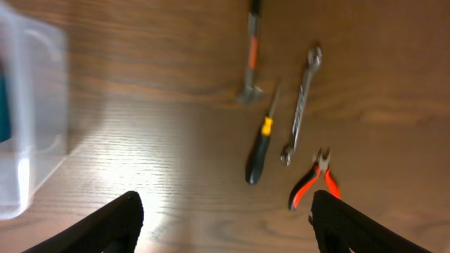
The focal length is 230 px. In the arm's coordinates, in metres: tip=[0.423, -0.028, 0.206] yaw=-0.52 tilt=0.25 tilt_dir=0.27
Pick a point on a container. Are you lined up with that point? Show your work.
Container: at (33, 81)
Where the gripper would land: (195, 111)
Offset right in the picture ≈ -0.187 m
Offset up in the picture ≈ 0.041 m
Picture right, in the arm's axes = (cos(yaw), sin(yaw)) = (cos(-0.52), sin(-0.52)) = (0.868, -0.497)
Picture up, in the arm's axes = (-sin(yaw), cos(yaw)) = (0.497, 0.868)
Move = offset right * picture right + offset up * picture up = -0.187 * (0.868, -0.497) + 0.041 * (0.497, 0.868) = (-0.142, 0.129) m
New position = tip + move = (0.423, -0.028) + (-0.142, 0.129) = (0.281, 0.101) m
Distance to move = sqrt((-0.142)^2 + 0.129^2) = 0.192 m
Lined up (within 0.02 m)? 0.192 >= 0.02, so no
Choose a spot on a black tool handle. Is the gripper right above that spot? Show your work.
Black tool handle: at (255, 162)
Where the gripper would land: (195, 111)
Offset right in the picture ≈ 0.082 m
Offset up in the picture ≈ -0.073 m
Picture right, in the arm's axes = (cos(yaw), sin(yaw)) = (cos(-0.52), sin(-0.52)) = (0.868, -0.497)
Picture up, in the arm's axes = (-sin(yaw), cos(yaw)) = (0.497, 0.868)
Move = offset right * picture right + offset up * picture up = 0.082 * (0.868, -0.497) + (-0.073) * (0.497, 0.868) = (0.035, -0.104) m
New position = tip + move = (0.423, -0.028) + (0.035, -0.104) = (0.458, -0.132) m
Distance to move = sqrt(0.035^2 + (-0.104)^2) = 0.110 m
Lined up (within 0.02 m)? 0.110 >= 0.02, so no
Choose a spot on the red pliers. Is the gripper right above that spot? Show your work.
Red pliers: at (320, 166)
Where the gripper would land: (195, 111)
Offset right in the picture ≈ 0.189 m
Offset up in the picture ≈ -0.090 m
Picture right, in the arm's axes = (cos(yaw), sin(yaw)) = (cos(-0.52), sin(-0.52)) = (0.868, -0.497)
Picture up, in the arm's axes = (-sin(yaw), cos(yaw)) = (0.497, 0.868)
Move = offset right * picture right + offset up * picture up = 0.189 * (0.868, -0.497) + (-0.090) * (0.497, 0.868) = (0.119, -0.172) m
New position = tip + move = (0.423, -0.028) + (0.119, -0.172) = (0.542, -0.200) m
Distance to move = sqrt(0.119^2 + (-0.172)^2) = 0.209 m
Lined up (within 0.02 m)? 0.209 >= 0.02, so no
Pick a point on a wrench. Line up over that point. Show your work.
Wrench: at (314, 53)
Where the gripper would land: (195, 111)
Offset right in the picture ≈ 0.161 m
Offset up in the picture ≈ 0.076 m
Picture right, in the arm's axes = (cos(yaw), sin(yaw)) = (cos(-0.52), sin(-0.52)) = (0.868, -0.497)
Picture up, in the arm's axes = (-sin(yaw), cos(yaw)) = (0.497, 0.868)
Move = offset right * picture right + offset up * picture up = 0.161 * (0.868, -0.497) + 0.076 * (0.497, 0.868) = (0.178, -0.014) m
New position = tip + move = (0.423, -0.028) + (0.178, -0.014) = (0.601, -0.042) m
Distance to move = sqrt(0.178^2 + (-0.014)^2) = 0.179 m
Lined up to begin with (within 0.02 m)? 0.179 >= 0.02, so no
